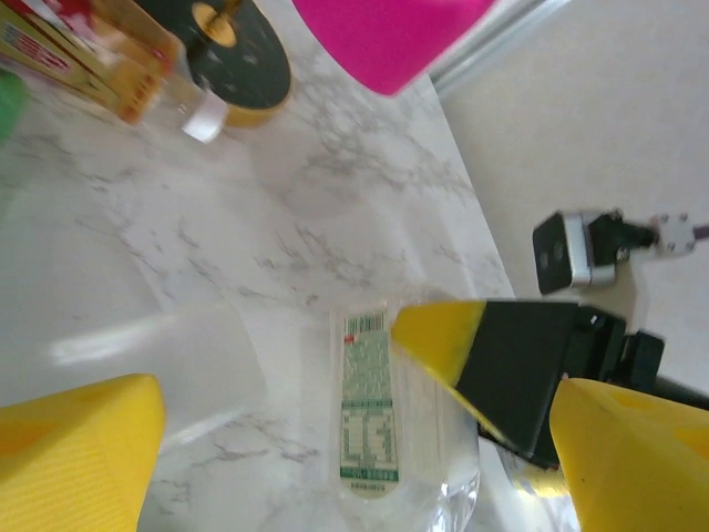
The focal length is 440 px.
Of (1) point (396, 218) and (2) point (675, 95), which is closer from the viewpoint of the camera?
(1) point (396, 218)

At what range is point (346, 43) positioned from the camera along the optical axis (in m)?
0.177

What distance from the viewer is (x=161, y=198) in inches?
10.33

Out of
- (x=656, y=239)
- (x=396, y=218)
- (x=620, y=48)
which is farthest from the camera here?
(x=620, y=48)

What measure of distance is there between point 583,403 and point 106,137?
0.892ft

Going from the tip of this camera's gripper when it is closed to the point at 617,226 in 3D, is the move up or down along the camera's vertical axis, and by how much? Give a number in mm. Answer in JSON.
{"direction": "up", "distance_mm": 48}

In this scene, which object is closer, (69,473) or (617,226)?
(69,473)

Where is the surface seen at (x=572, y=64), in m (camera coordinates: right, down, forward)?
(0.332, -0.301, 0.650)

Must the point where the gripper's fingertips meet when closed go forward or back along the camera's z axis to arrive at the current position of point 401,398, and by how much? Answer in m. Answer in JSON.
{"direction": "forward", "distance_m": 0.083}

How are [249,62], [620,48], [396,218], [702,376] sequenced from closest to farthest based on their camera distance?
1. [249,62]
2. [396,218]
3. [702,376]
4. [620,48]

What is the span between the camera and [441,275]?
494 mm

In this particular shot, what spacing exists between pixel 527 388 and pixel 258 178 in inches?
9.83

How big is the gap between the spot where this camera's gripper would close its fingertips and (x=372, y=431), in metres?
0.094

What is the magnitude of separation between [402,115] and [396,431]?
1.628 feet

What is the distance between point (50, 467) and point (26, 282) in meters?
0.168

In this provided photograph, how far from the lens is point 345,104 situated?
480mm

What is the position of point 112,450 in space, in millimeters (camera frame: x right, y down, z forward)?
(-44, 34, 79)

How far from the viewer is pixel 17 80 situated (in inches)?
7.25

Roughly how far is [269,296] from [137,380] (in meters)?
0.209

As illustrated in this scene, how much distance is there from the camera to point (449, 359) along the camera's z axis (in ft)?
0.524

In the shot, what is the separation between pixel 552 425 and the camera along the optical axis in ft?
0.317

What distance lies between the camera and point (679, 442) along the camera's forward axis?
0.226ft

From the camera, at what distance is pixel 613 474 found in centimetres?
7.4

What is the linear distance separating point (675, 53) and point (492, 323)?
62.8cm

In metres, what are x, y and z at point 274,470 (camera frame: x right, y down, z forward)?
(-0.045, 0.119, 0.249)

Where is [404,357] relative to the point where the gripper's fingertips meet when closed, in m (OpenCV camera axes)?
(0.021, 0.010, 0.090)

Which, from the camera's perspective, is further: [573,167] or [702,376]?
[573,167]
